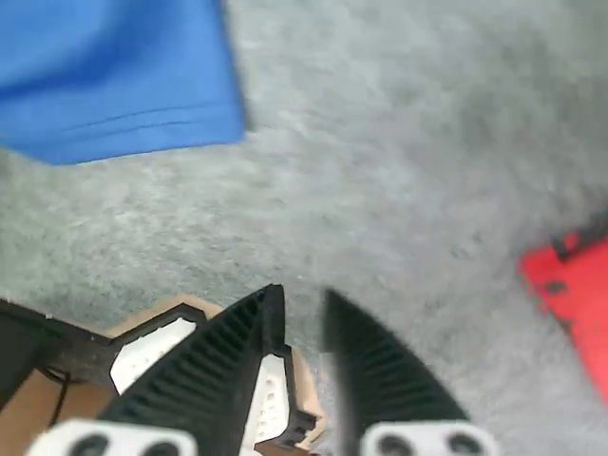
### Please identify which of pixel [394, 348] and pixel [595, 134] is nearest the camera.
Pixel [394, 348]

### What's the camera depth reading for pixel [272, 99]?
6.8 inches

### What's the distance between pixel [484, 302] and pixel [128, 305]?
7.5 inches

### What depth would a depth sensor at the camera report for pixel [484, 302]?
8.6 inches

